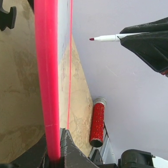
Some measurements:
**Question:** I'd like to know the width of the red tube at 97,122.
**Answer:** 44 mm

**Question:** Report the depth value at the red tube at 97,122.
**Answer:** 571 mm

